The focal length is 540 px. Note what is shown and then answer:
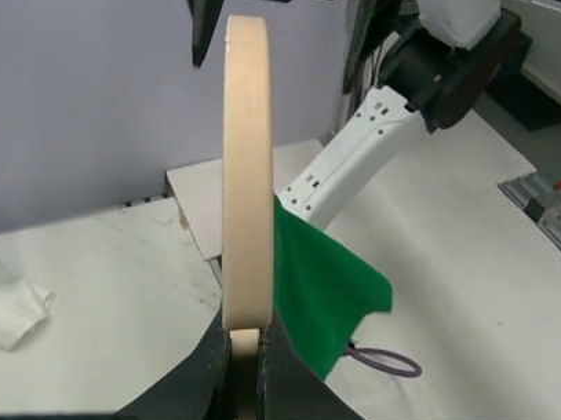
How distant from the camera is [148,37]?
2.340 ft

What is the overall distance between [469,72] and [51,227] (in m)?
0.590

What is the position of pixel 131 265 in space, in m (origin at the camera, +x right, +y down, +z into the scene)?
(-0.205, 0.077, 0.735)

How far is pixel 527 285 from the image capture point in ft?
2.498

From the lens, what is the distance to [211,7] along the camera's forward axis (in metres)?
0.274

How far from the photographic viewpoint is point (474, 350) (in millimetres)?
674

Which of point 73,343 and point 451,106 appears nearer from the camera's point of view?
point 451,106

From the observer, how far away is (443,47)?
1.806 ft

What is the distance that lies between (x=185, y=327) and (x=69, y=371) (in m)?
0.146

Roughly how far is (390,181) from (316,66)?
0.221 meters

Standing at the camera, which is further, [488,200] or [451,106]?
[488,200]

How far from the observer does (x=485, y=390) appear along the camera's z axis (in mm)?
634

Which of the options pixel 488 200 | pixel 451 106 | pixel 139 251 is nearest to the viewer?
pixel 451 106

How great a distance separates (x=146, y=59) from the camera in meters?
0.732

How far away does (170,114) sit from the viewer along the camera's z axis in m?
0.802

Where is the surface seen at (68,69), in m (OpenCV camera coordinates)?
(-0.271, -0.178, 0.696)

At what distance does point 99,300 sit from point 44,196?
8.27 inches

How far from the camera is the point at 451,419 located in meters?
0.602

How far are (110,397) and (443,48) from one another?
51.8 cm

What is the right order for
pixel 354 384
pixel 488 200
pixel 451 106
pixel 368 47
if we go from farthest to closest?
pixel 488 200
pixel 354 384
pixel 451 106
pixel 368 47

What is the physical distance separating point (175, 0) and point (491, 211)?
0.568 m

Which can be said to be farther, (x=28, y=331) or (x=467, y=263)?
(x=467, y=263)

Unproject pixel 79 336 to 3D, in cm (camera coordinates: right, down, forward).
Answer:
(-24.8, 15.6, 64.8)
